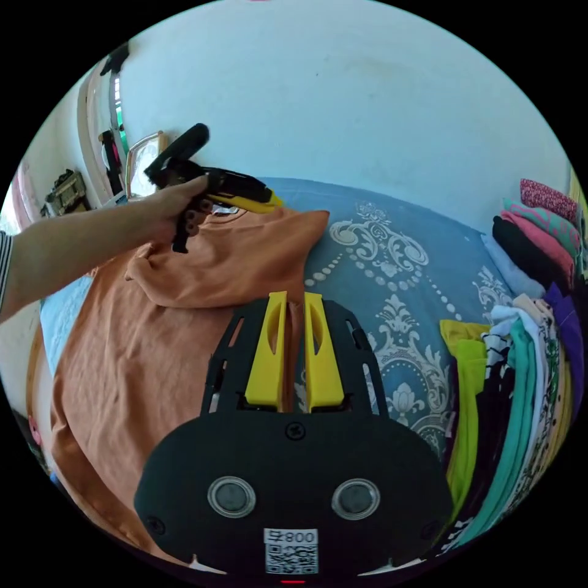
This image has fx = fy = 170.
Q: Tell me which of point <244, 386> and the blue patterned bedspread at <379, 258> sits nearer to the lens. Tell me briefly.
A: Point <244, 386>, by the look of it.
